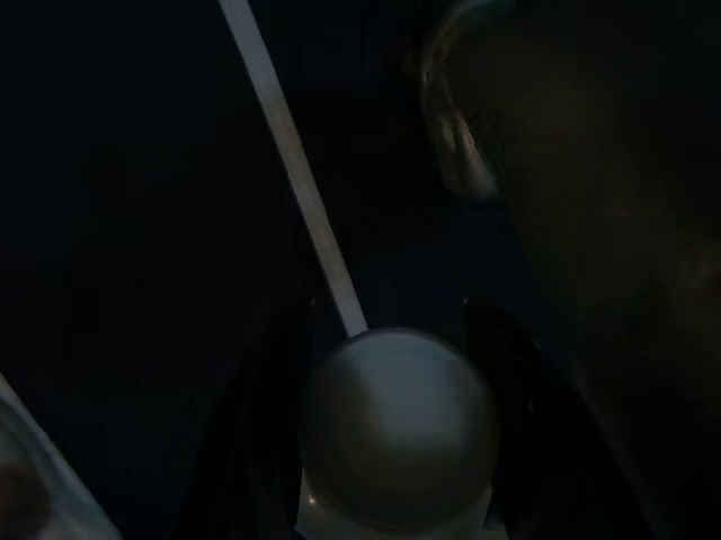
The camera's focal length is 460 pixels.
Query: Depth of pixel (249, 244) from the viewer?
Result: 0.268 m
Query: Pixel (327, 257) is how far from the camera?
Result: 0.273 m
Query: Pixel (478, 412) and pixel (160, 225): which is further from the camera?
Result: Pixel (160, 225)
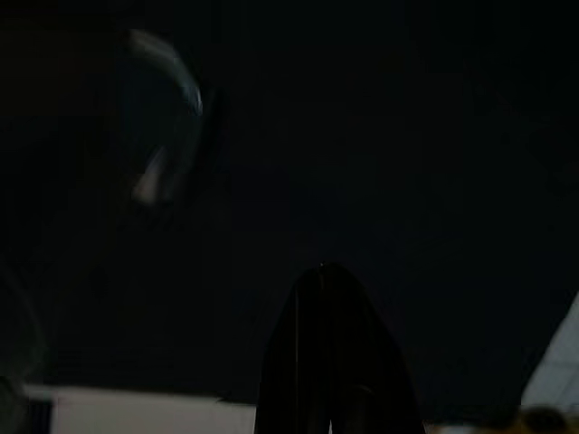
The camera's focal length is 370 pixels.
Query: Depth of pixel (297, 410) from the viewer?
Result: 0.065 m
